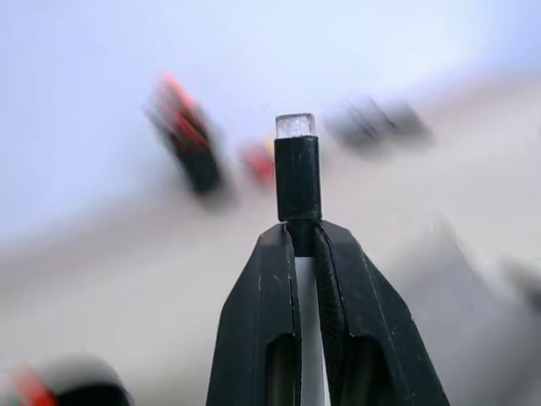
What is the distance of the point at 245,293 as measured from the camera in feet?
0.227

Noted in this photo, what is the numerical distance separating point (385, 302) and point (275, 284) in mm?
22

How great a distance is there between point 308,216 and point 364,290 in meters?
0.037

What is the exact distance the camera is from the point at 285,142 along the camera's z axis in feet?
0.336

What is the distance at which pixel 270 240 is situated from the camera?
0.089 metres

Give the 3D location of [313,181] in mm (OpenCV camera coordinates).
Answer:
(13, -7, 102)

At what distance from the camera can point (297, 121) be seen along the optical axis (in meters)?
0.102

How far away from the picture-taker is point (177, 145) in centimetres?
50.2

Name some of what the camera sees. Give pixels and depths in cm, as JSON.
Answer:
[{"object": "marker", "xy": [297, 173], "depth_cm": 10.1}]

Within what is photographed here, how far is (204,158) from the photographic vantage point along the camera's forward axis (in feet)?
1.698

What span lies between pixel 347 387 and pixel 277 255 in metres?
0.030

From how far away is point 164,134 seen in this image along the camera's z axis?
19.78 inches

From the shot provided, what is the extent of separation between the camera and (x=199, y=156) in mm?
512

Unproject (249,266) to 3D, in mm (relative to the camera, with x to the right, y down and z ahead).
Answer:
(-5, 14, 78)
